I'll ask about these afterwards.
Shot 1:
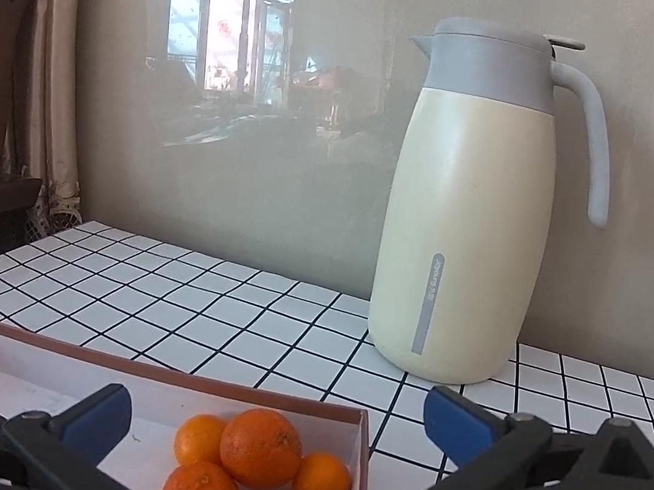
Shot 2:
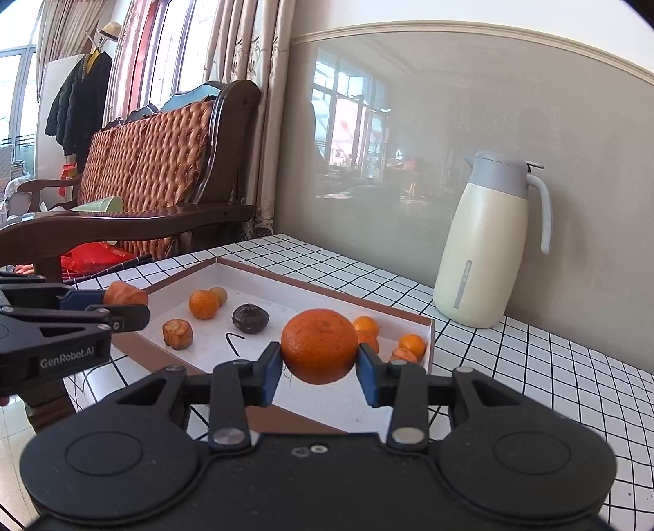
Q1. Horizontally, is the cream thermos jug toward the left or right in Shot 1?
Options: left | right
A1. right

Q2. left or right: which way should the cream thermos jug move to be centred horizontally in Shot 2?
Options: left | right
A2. left

